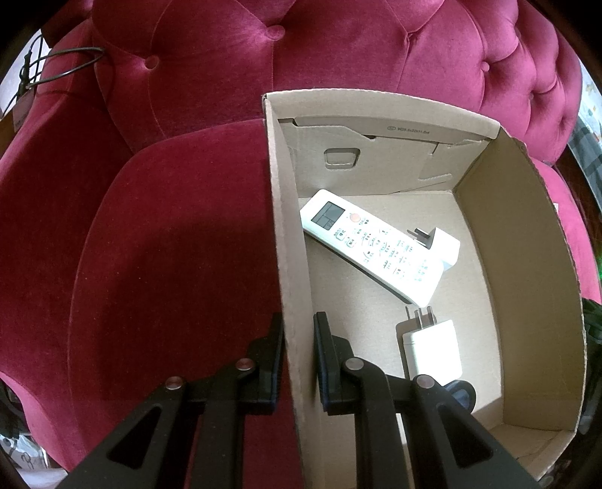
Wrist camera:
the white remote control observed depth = 18 cm
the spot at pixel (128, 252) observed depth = 20 cm
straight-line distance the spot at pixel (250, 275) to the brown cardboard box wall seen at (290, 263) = 11 cm
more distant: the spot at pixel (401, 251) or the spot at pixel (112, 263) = the spot at pixel (112, 263)
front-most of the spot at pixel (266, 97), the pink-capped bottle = no pink-capped bottle in view
